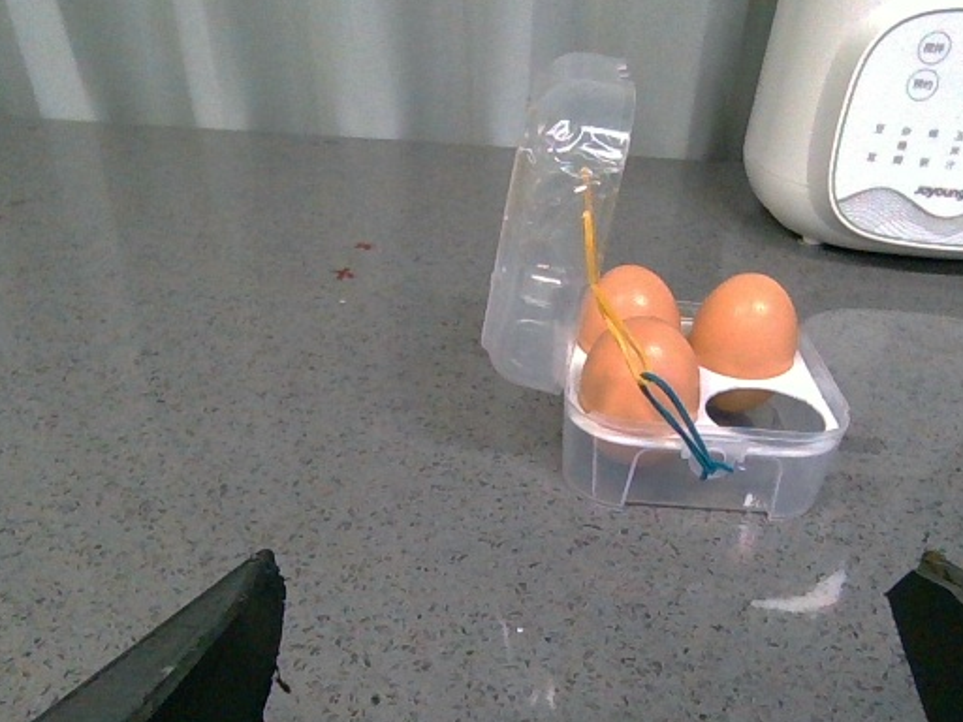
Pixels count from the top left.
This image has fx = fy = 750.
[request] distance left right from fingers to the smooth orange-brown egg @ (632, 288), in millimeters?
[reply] From here, 34mm right.
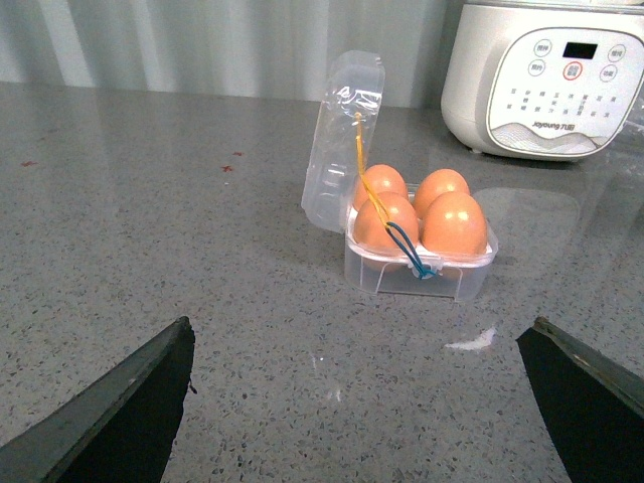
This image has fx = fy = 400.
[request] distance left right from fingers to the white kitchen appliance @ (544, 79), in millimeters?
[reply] From here, 231mm right.
